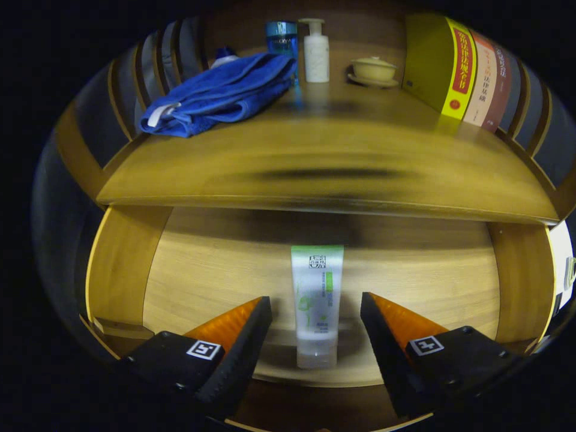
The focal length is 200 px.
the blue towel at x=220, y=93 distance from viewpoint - 177 millimeters.
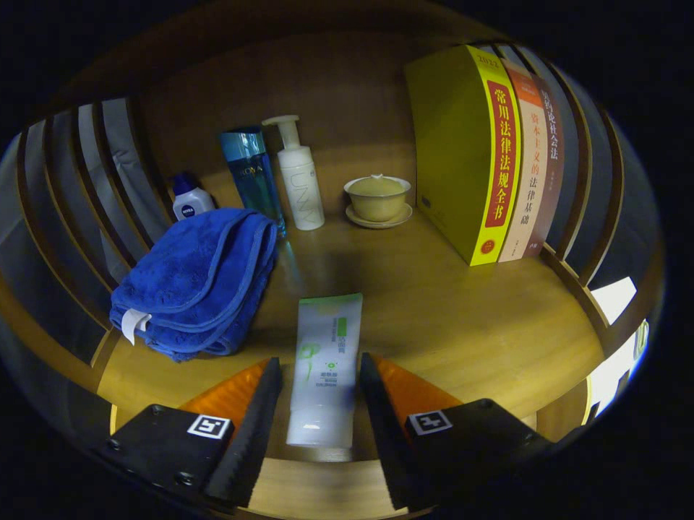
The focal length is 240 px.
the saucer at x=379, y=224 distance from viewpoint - 327 millimeters.
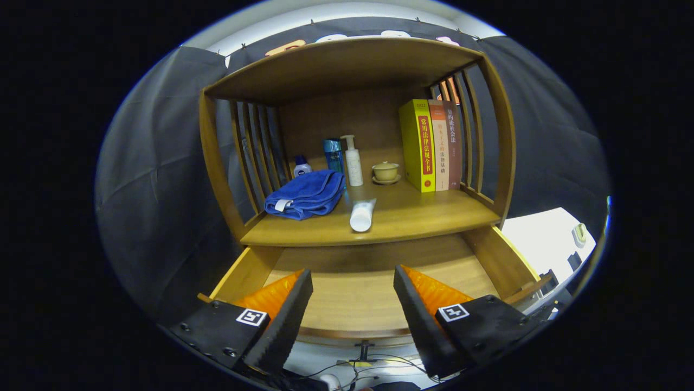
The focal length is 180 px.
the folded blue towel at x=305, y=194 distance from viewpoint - 413 millimeters.
